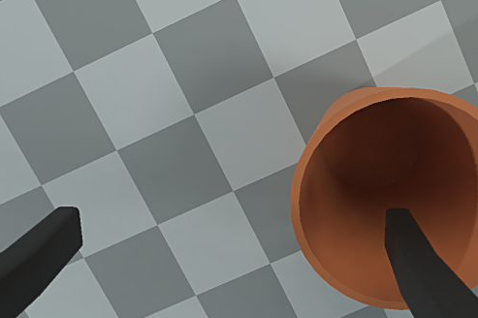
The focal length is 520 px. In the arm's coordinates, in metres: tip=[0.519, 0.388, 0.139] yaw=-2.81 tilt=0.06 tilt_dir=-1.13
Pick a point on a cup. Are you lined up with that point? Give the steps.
Cup: pixel (409, 171)
Going straight down, the gripper lands at: (259, 151)
Offset right in the image ≈ 0.077 m
Offset up in the image ≈ -0.009 m
Image right, in the arm's axes = (cos(yaw), sin(yaw)) = (cos(-2.81), sin(-2.81)) = (-0.946, -0.326)
Image up, in the arm's axes = (-sin(yaw), cos(yaw)) = (0.326, -0.946)
Move = offset right * image right + offset up * image up = 0.077 * (-0.946, -0.326) + (-0.009) * (0.326, -0.946) = (-0.076, -0.017) m
Goal = tip + move = (0.519, 0.388) + (-0.076, -0.017) = (0.443, 0.371) m
Length of the move = sqrt((-0.076)^2 + (-0.017)^2) = 0.078 m
Lined up (within 0.02 m)? 0.078 >= 0.02, so no
